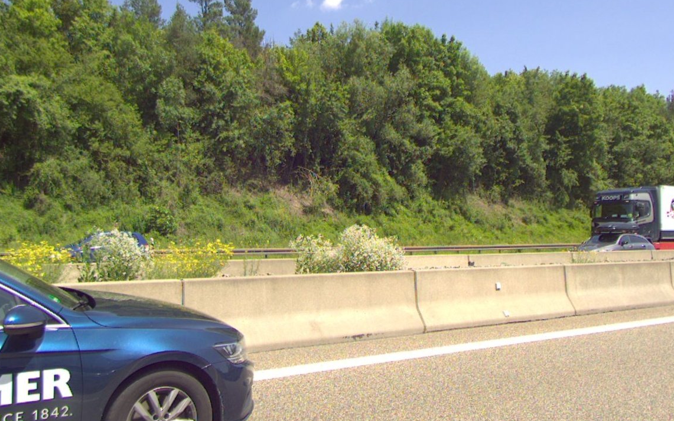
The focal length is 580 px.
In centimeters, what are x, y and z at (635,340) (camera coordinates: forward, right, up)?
(800, 385, -163)

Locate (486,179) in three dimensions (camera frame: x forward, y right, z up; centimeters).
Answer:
(5633, 1378, 277)

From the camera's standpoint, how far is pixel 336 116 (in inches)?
1694

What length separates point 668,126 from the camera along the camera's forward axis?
77969 mm

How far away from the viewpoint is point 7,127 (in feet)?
99.9

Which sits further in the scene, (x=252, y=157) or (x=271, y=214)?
(x=252, y=157)

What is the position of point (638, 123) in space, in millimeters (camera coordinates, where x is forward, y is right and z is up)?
(71733, 34573, 9633)

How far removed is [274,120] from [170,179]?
10476 millimetres

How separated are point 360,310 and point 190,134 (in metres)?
32.1

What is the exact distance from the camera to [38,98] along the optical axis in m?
31.9

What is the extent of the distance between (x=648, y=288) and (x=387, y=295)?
660cm

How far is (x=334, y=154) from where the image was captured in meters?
43.7

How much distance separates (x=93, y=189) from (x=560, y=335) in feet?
97.3

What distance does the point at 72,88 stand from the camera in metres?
33.4

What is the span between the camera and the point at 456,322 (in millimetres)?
8590

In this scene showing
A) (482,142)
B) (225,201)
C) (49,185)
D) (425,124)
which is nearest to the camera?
(49,185)

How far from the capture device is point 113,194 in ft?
107

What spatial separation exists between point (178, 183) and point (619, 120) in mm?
53744

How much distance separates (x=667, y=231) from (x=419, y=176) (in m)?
18.7

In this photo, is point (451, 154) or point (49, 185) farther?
point (451, 154)

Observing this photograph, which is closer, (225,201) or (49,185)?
(49,185)

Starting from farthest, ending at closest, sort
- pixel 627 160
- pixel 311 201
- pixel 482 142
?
pixel 627 160
pixel 482 142
pixel 311 201

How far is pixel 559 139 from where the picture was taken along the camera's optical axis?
62084 millimetres
